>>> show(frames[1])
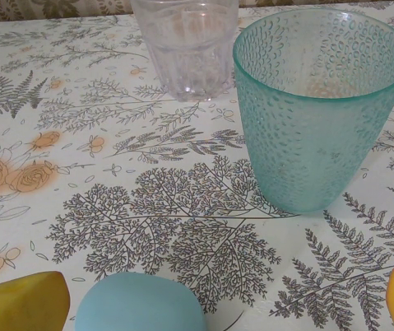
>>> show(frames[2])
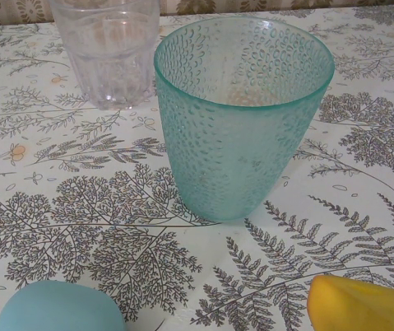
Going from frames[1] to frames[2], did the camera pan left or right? right
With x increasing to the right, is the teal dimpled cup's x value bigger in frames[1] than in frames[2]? yes
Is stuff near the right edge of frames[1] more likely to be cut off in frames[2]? no
